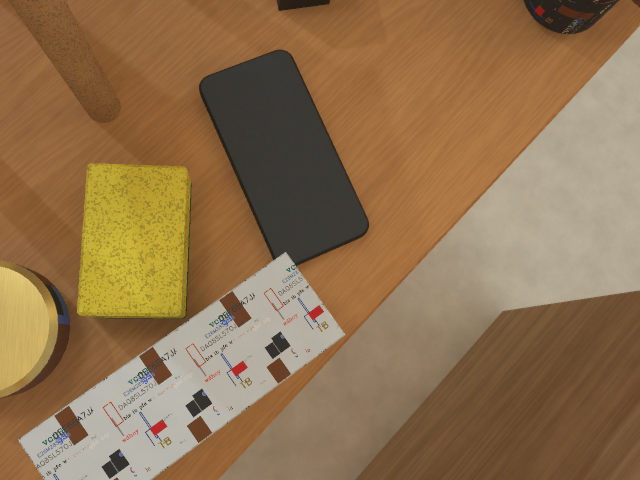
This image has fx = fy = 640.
(1) What's the range from the camera to the box at x=188, y=382?
Solution: ~34.2 cm
(2) How far is the sponge at x=135, y=242 from where the picture was taken?
Solution: ~40.0 cm
(3) Depth estimate for the phone at x=283, y=157, please.
Solution: ~44.8 cm
(4) depth from camera for pixel x=249, y=155
Solution: ~44.5 cm
(5) 20 cm: is pixel x=96, y=367 farther than that from the camera? Yes or no?
Solution: yes
